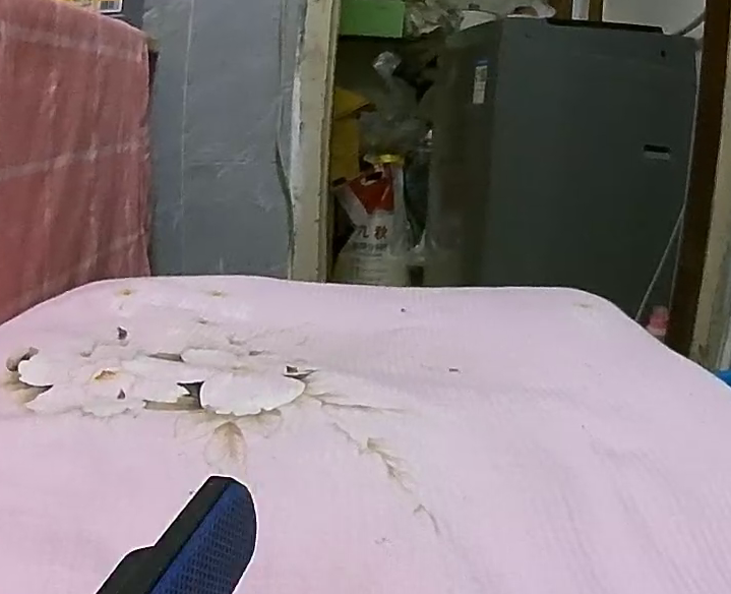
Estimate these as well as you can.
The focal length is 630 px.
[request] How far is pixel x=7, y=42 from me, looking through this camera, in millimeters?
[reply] About 386mm
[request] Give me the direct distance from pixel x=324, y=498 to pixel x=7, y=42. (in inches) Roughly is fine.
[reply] About 16in
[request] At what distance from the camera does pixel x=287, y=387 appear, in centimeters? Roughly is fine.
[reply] About 30cm
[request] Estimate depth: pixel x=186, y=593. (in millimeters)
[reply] About 89mm
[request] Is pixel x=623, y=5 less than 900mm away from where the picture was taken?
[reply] Nope
